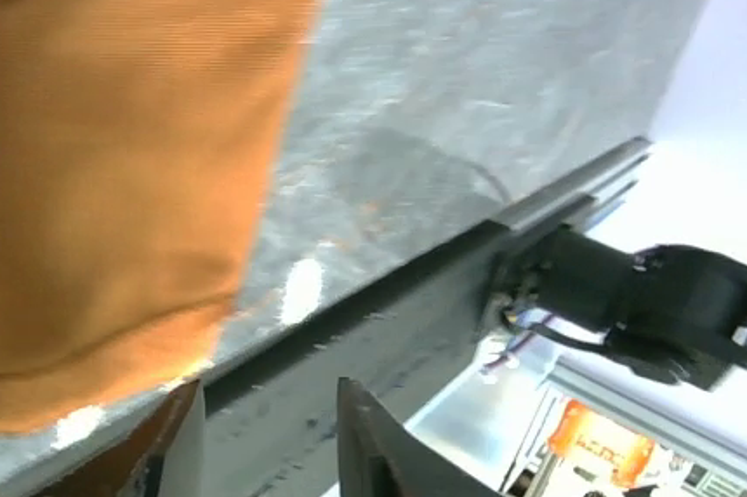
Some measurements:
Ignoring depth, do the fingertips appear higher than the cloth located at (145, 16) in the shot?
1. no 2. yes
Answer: 1
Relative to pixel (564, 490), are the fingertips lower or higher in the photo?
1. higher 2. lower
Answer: 1
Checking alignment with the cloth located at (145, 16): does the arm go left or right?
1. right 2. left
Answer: 2
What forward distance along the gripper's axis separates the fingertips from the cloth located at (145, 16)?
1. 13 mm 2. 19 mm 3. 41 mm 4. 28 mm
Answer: 3
